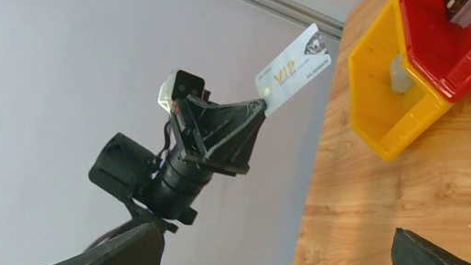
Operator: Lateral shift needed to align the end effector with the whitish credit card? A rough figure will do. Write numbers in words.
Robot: Right by two centimetres.
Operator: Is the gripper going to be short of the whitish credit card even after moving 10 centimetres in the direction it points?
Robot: Yep.
